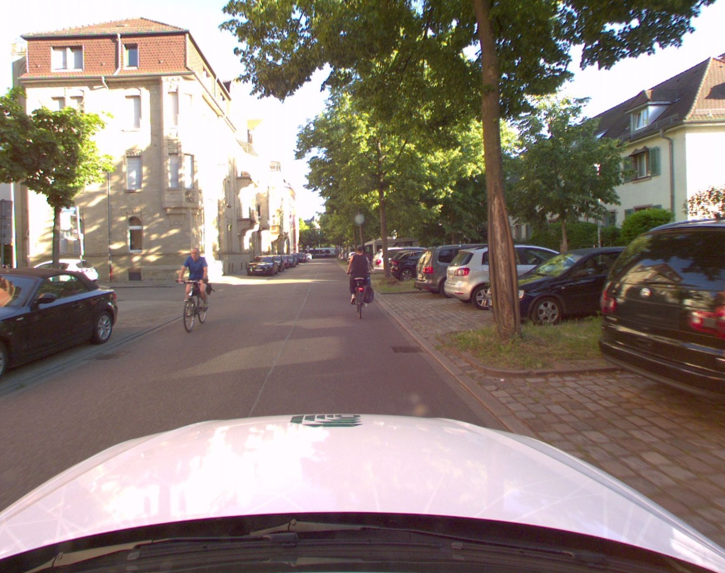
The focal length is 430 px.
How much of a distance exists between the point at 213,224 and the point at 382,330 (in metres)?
23.7

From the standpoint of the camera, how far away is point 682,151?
2046cm

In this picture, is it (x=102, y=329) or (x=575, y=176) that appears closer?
(x=102, y=329)

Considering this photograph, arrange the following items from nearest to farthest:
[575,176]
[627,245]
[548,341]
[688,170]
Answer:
[627,245]
[548,341]
[575,176]
[688,170]

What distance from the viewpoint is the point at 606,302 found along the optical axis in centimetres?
480

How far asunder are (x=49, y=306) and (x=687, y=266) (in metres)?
7.57

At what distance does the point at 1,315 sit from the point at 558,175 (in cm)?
1661

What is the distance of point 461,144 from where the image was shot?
8349 millimetres

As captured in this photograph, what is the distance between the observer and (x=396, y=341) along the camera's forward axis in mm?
7742

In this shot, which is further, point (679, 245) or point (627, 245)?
point (627, 245)

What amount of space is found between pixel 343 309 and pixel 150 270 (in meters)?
17.1

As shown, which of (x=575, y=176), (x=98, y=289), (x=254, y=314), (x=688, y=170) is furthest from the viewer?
(x=688, y=170)

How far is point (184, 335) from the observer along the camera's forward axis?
8211 millimetres

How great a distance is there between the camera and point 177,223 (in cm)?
2372

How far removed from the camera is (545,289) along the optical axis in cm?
873

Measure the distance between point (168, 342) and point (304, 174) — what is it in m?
25.5

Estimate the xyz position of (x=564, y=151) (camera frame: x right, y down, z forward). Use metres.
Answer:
(7.46, -5.05, 16.60)

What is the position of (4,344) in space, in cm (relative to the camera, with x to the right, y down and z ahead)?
(-464, 75, 512)

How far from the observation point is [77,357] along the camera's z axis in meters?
6.48

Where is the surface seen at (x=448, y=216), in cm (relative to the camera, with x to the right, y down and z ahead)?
(511, -431, 2687)

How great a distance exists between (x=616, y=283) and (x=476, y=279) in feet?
21.6

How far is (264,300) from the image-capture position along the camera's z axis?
13.8 meters

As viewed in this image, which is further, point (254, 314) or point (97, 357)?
point (254, 314)
